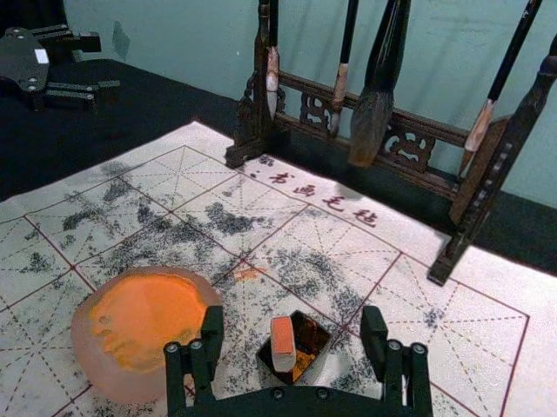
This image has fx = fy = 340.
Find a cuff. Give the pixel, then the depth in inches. Cuff not found.
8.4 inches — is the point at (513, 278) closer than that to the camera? No.
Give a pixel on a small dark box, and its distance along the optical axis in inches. (310, 330), 8.1 inches
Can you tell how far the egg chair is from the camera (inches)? Not in view.
